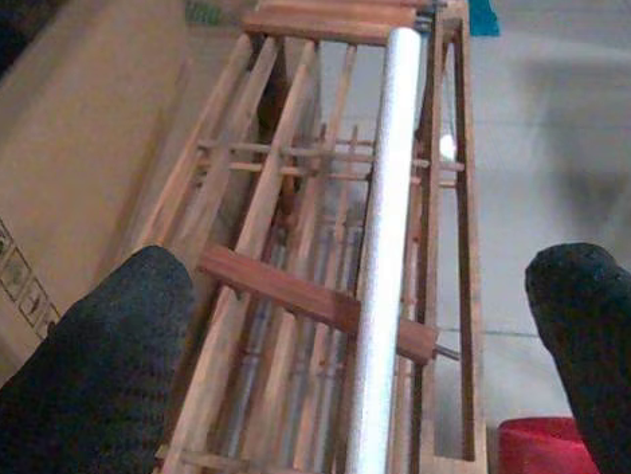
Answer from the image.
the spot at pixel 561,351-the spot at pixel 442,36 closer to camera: the spot at pixel 561,351
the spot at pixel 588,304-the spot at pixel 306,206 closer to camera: the spot at pixel 588,304
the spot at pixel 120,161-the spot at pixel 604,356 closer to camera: the spot at pixel 604,356
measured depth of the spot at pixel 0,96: 29.4 centimetres
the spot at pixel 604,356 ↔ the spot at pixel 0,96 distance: 31.6 centimetres
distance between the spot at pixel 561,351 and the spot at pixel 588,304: 1.1 centimetres
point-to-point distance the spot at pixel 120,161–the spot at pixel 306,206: 16.1 centimetres
